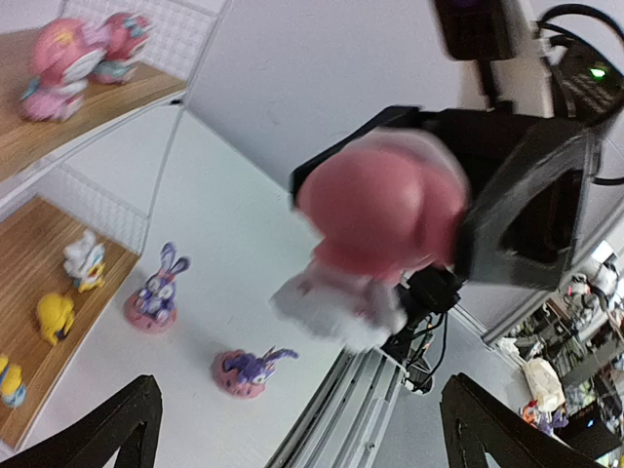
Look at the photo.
### Which of these two is closer to the gripper's fingertips: the bunny at 154,299 or the pink hatted toy at 129,28?
1. the bunny
2. the pink hatted toy
2

### Pick the pink toy figurine at 386,200 as your reference: is the bunny at 154,299 to the left or to the right in the frame?
1. left
2. right
1

### To put the bunny at 154,299 at the pink toy figurine at 386,200, which way in the frame must it move? Select up or down.
1. down
2. up
2

### For the bunny at 154,299 to reach the pink toy figurine at 386,200, which depth direction relative to the camera is needed: farther or closer?
1. farther
2. closer
2

